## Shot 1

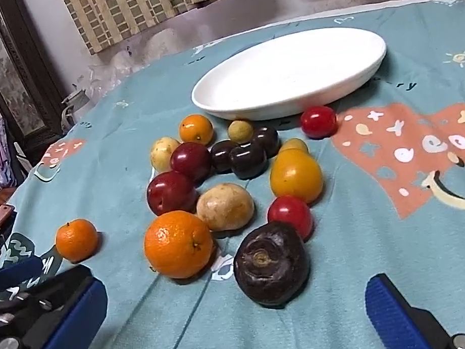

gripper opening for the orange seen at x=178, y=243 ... 4.6 cm
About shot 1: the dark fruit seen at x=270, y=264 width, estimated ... 4.4 cm
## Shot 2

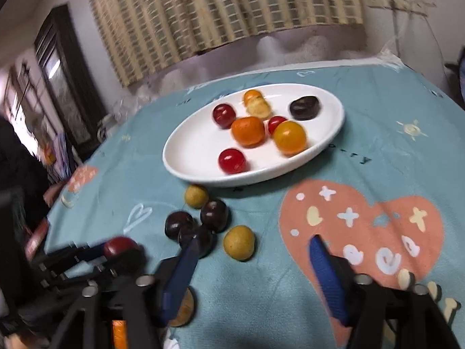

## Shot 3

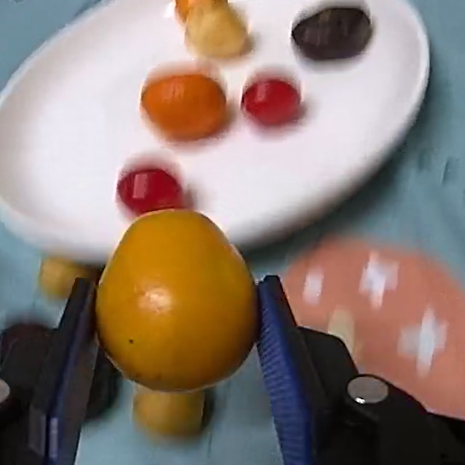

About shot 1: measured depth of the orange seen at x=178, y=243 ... 19.1 cm
